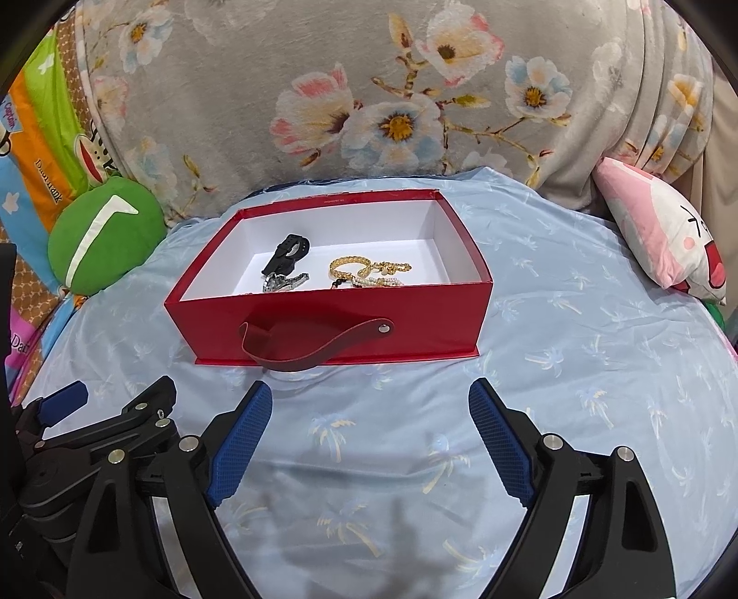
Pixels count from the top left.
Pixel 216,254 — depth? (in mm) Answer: 349 mm
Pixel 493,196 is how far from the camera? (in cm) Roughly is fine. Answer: 52 cm
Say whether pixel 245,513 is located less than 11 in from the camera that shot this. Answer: Yes
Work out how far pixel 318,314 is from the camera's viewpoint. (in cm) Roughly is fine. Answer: 25 cm
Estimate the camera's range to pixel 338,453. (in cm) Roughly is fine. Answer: 22 cm
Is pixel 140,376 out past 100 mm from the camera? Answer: Yes
